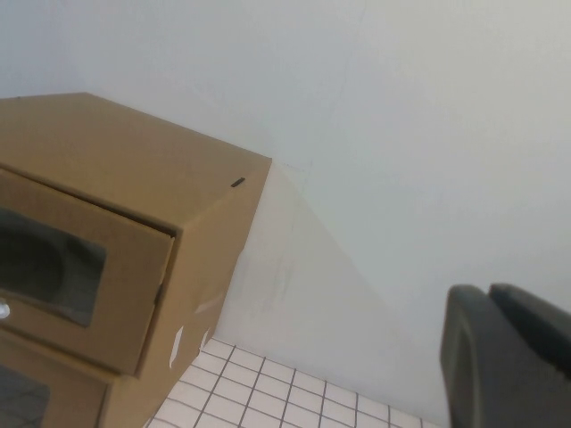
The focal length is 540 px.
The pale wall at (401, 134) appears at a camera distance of 27 in.
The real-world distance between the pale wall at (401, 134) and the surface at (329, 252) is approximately 7 in.
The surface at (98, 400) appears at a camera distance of 18 in.
